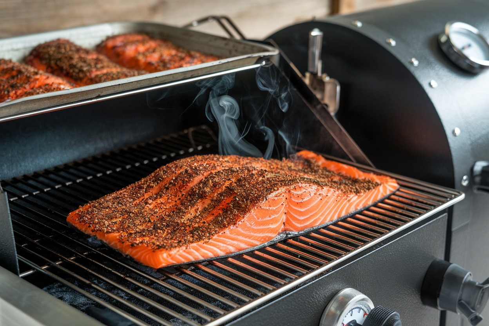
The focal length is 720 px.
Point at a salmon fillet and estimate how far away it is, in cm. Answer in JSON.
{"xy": [226, 204], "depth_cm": 75.6}
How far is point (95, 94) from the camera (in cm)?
71.2
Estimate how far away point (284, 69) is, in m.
0.901
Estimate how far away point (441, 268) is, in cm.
79.7
